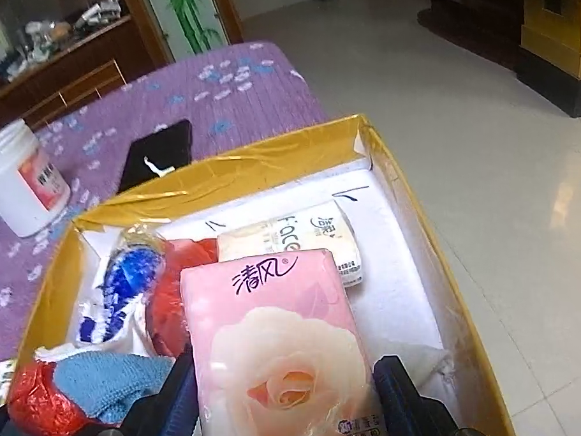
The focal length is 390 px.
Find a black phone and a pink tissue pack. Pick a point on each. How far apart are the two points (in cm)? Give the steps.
Black phone: at (160, 151), depth: about 38.0 cm
Pink tissue pack: at (291, 413), depth: about 10.4 cm
Difference in the image plane: about 20.4 cm
Depth difference = 38.0 - 10.4 = 27.6 cm
Straight-line distance = sqrt(difference in the image plane^2 + depth difference^2) = sqrt(20.4^2 + 27.6^2) = 34.3 cm
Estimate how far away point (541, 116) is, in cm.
147.3
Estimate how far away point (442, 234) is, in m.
1.201
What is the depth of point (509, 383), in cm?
83.1
